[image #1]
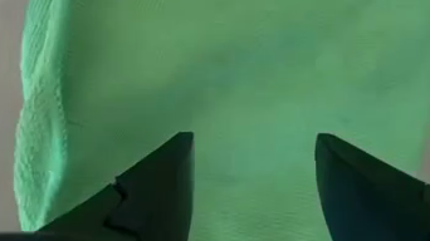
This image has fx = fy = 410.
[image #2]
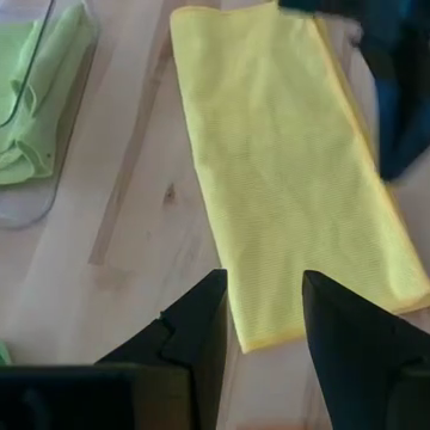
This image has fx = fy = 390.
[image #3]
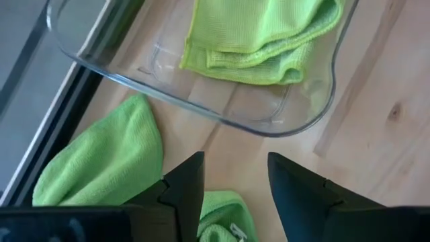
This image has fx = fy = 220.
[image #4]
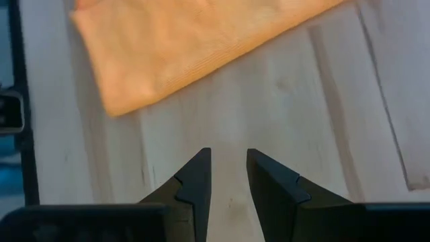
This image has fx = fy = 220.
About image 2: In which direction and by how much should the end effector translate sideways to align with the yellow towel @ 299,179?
1.8 in right to line up with the yellow towel @ 299,179.
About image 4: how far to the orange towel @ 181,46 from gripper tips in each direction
1.7 in left, 1.9 in up and 5.3 in forward.
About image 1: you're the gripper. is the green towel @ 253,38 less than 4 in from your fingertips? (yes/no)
yes
